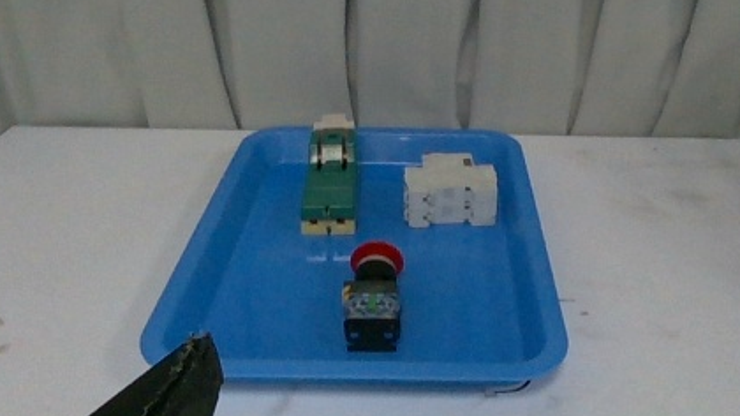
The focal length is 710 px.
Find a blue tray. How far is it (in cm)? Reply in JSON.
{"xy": [254, 282], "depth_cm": 53.3}
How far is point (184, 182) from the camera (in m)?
0.677
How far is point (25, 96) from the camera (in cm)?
72.2
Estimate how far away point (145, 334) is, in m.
0.444
